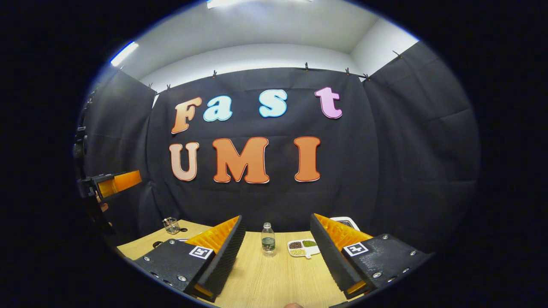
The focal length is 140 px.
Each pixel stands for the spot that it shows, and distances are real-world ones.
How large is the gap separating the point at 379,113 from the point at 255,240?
1.22 meters

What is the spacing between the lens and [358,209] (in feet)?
2.45

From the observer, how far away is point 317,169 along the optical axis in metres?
0.80

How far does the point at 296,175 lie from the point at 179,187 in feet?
2.69

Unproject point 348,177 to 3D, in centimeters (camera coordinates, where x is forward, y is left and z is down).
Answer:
(78.7, -47.8, 15.1)

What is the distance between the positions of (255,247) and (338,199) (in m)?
0.60

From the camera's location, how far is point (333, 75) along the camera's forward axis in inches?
32.46

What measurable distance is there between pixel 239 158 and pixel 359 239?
0.77 meters

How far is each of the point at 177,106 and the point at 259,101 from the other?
67.8 cm

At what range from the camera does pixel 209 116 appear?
822mm

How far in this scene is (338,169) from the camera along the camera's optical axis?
800mm

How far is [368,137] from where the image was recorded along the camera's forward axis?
779mm

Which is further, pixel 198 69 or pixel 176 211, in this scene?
pixel 198 69

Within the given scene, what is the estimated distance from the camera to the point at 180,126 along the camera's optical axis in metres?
0.82

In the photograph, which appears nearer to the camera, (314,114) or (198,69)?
(314,114)

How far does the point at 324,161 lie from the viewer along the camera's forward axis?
0.80 m

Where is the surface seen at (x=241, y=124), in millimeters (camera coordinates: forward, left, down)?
(812, 206, -229)

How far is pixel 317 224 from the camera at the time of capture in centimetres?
10.9

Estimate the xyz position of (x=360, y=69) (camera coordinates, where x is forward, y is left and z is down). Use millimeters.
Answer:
(975, -933, -1082)

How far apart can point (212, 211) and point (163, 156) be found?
2.026ft

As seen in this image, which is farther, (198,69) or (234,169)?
(198,69)
